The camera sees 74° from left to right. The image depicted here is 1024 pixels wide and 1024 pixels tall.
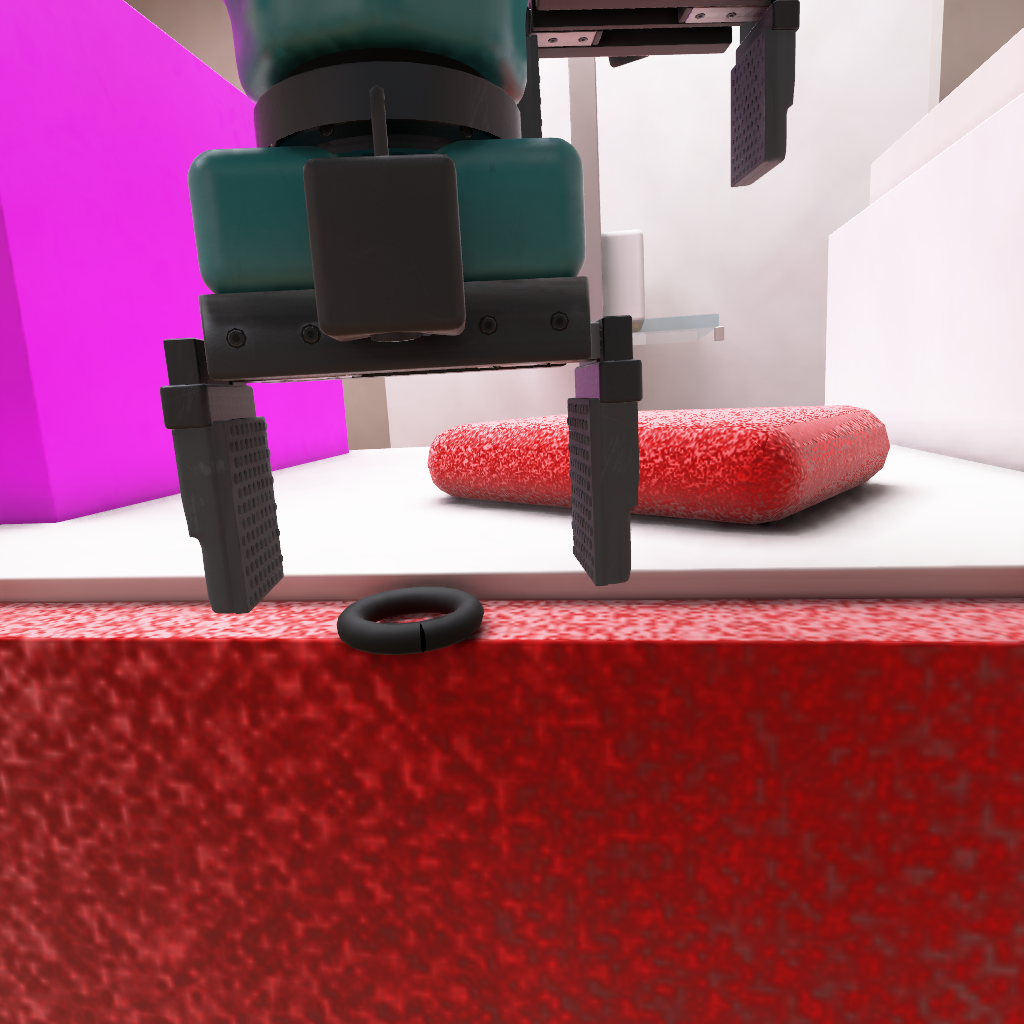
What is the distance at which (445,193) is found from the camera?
14.1 centimetres

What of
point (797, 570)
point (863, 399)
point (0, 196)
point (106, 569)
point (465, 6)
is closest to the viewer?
point (465, 6)

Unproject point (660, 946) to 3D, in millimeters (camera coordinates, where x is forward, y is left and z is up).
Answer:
(283, -62, -182)

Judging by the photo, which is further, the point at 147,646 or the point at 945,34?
the point at 945,34

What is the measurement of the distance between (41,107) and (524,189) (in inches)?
23.14

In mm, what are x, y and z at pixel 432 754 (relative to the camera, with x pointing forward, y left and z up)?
(284, 33, -102)

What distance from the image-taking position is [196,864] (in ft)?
1.031

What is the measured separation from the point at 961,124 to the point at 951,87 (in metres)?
3.032

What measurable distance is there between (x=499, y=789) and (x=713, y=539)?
0.168 meters

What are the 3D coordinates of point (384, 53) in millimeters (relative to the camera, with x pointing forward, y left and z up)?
(154, 29, 104)

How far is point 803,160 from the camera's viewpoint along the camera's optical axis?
6.137ft

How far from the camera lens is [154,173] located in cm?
66.9

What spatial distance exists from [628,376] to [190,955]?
34.3 centimetres

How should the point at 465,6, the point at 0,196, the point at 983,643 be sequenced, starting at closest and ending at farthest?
the point at 465,6 < the point at 983,643 < the point at 0,196

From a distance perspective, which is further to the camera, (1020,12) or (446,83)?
(1020,12)

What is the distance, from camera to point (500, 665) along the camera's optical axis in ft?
0.893

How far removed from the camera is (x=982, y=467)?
561 mm

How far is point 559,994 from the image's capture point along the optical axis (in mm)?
295

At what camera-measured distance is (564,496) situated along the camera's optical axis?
1.481 ft

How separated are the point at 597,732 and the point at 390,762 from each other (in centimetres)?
9.0

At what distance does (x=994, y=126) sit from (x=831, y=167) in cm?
153.6

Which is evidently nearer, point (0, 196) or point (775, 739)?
point (775, 739)

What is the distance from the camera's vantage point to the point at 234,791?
0.304 metres
